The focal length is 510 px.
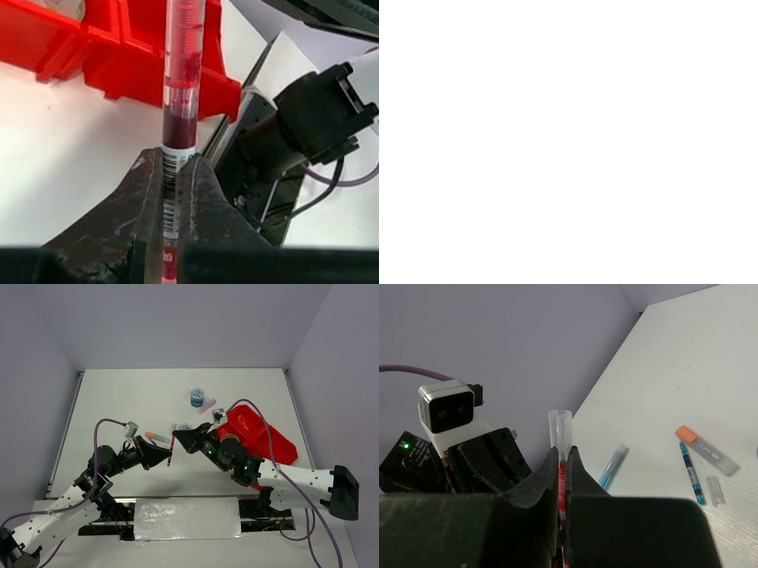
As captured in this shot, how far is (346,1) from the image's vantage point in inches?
5.47

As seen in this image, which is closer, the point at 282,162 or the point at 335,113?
the point at 335,113

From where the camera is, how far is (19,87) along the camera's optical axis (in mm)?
425

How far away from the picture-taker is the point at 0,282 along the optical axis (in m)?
0.034

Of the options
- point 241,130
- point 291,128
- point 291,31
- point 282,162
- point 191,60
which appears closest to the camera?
point 191,60

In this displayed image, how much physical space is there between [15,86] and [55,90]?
0.037m

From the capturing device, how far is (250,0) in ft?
2.553

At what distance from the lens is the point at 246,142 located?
1.837 feet

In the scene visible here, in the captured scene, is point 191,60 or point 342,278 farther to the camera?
point 191,60

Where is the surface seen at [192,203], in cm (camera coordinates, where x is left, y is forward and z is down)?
(-0.1, 10.4, 1.2)

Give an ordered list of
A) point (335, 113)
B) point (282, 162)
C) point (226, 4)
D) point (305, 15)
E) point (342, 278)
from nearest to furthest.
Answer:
point (342, 278), point (305, 15), point (335, 113), point (282, 162), point (226, 4)

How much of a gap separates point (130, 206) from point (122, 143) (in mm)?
375

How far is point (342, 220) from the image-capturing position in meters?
0.663

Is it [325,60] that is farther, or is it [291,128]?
[325,60]

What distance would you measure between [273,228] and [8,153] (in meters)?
0.297

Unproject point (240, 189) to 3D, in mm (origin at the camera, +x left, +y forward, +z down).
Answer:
(-53, 534, 49)

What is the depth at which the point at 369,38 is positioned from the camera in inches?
6.53

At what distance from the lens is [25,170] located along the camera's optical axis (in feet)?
1.290

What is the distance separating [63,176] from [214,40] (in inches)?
9.48

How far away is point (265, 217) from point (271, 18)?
0.363 m

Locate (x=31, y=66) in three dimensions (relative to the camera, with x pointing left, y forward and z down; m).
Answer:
(0.135, 0.435, -0.065)

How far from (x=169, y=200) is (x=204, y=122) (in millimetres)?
445

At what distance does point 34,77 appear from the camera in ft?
1.443
